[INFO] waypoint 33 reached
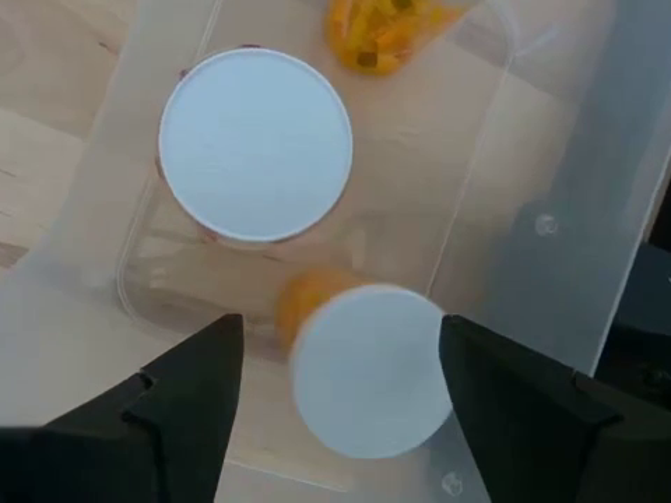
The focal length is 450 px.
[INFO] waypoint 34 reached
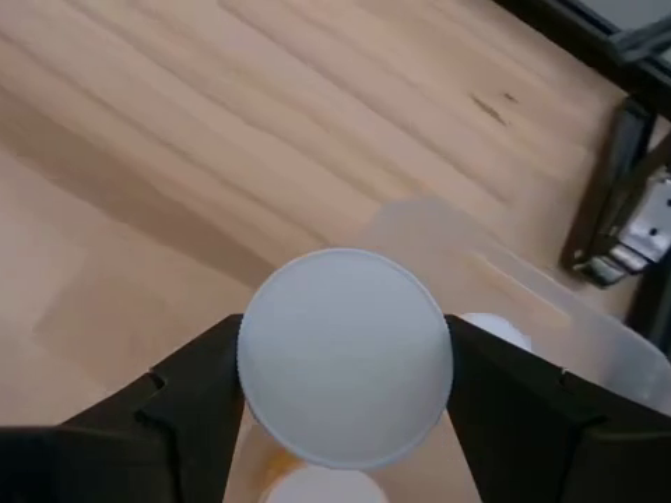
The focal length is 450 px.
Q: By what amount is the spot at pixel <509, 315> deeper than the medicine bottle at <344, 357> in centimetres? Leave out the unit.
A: 17.1
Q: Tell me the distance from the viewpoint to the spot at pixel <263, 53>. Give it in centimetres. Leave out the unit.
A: 26.6
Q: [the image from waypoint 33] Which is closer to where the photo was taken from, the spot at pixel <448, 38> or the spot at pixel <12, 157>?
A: spot at pixel <12, 157>
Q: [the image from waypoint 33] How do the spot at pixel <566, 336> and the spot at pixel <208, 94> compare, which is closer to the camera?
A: spot at pixel <208, 94>
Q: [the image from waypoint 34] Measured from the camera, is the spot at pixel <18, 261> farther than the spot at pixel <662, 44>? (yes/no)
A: no
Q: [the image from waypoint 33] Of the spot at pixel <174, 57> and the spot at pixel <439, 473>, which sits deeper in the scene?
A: spot at pixel <439, 473>
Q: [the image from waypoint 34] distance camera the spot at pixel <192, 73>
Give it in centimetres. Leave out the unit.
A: 25.2
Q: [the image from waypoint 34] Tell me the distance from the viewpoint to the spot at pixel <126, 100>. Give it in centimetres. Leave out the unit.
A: 23.8
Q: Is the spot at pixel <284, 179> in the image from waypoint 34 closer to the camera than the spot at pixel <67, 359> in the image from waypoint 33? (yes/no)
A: no
